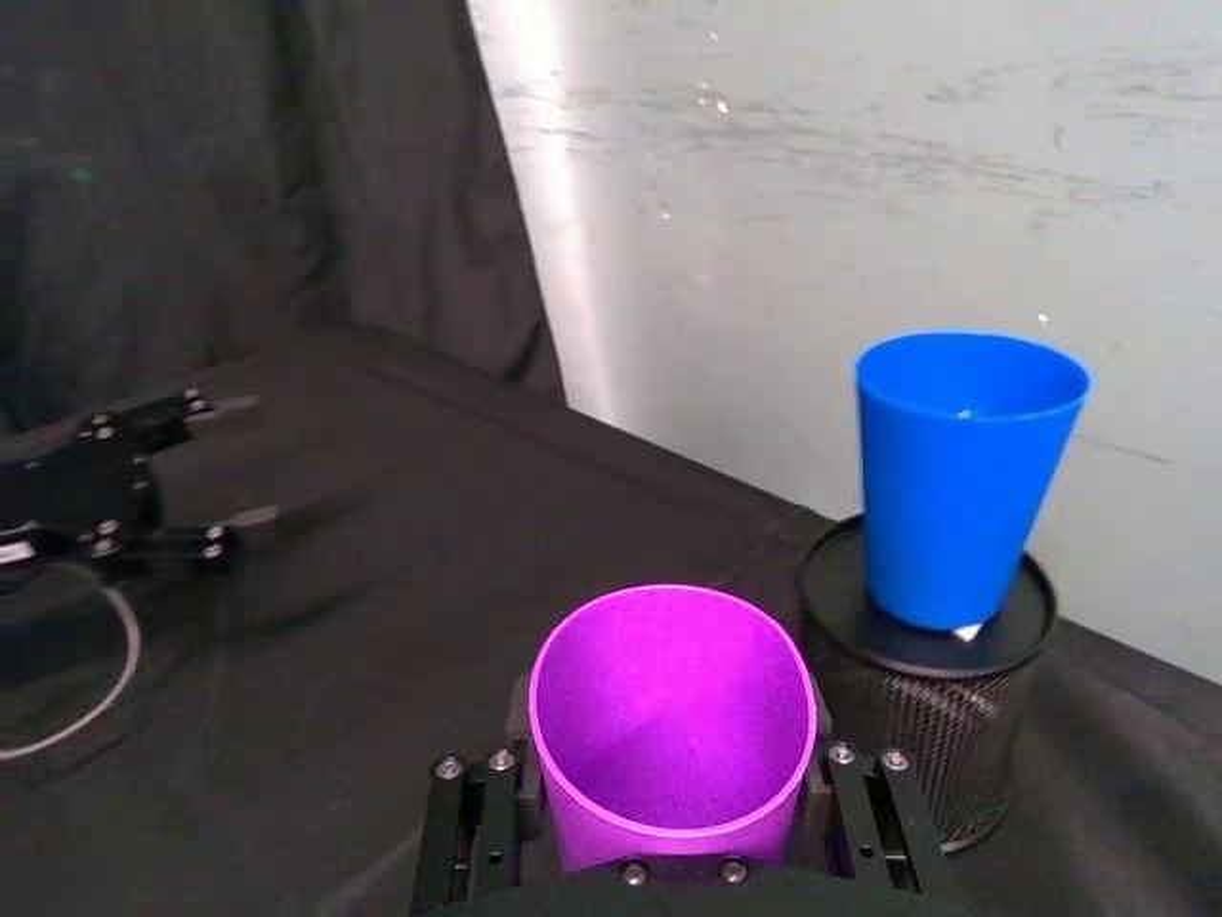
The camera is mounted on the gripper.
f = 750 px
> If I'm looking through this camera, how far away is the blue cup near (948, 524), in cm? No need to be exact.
I'd say 22 centimeters.
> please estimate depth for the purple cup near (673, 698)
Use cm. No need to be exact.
17 centimeters from the camera.
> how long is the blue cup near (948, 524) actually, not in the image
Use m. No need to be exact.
It's about 0.09 meters long.
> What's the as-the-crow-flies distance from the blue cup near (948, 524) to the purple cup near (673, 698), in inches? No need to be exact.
approx 4 inches
